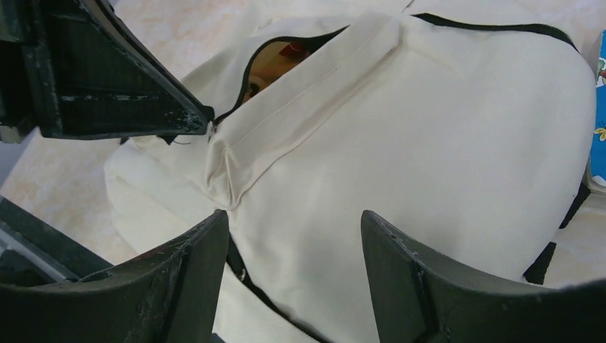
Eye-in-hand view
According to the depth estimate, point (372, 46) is 26.2 cm from the camera.
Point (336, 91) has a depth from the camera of 25.3 cm.
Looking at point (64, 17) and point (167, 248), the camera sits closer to point (167, 248).
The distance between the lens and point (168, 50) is 48.8 cm.
